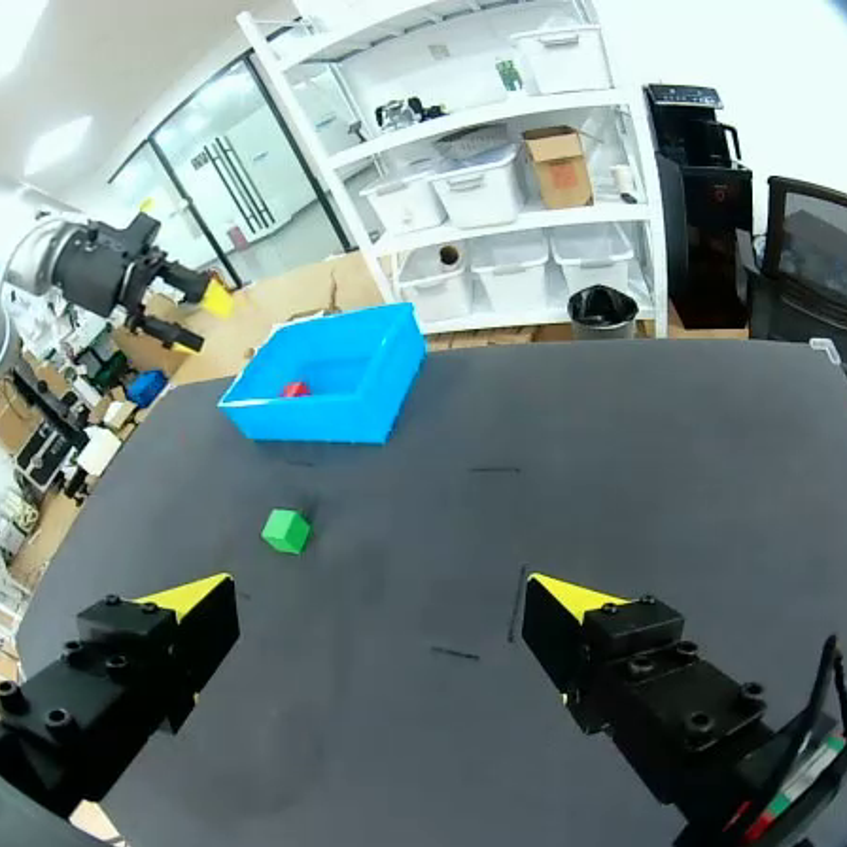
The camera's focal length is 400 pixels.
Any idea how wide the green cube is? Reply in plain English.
Edge to edge, the green cube spans 45mm.

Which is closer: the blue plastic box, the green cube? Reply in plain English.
Of the two, the blue plastic box and the green cube, the one nearest the camera is the green cube.

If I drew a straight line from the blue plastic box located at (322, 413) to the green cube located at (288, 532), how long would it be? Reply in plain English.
The distance of the blue plastic box from the green cube is about 128mm.

